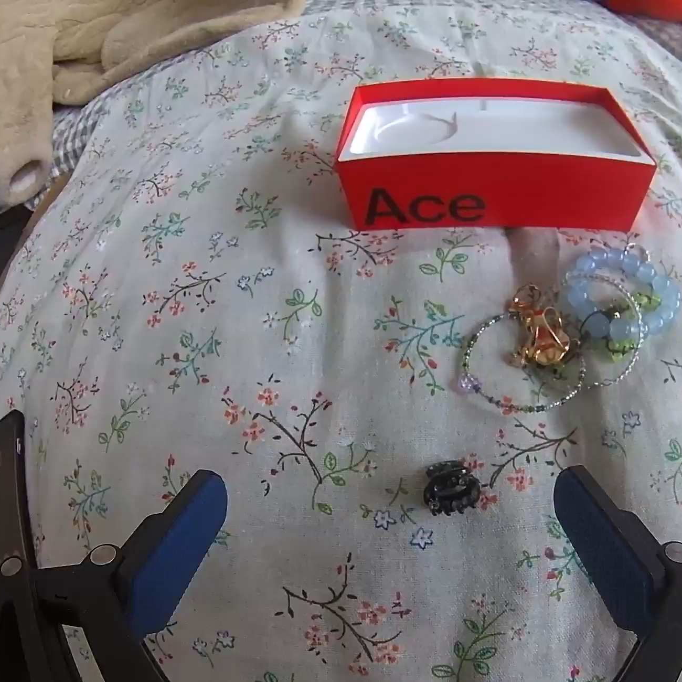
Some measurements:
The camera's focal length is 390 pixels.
Q: What's the as-the-crow-flies distance from the small dark hair clip @ (453, 489) to the red cardboard box @ (436, 152) (m)?
A: 0.158
Q: Teleop here, how wide is the small dark hair clip so I can set the jaws (m)?
A: 0.023
Q: Guess how far the floral-print bed cover is from the lens. I need it in m.
A: 0.215
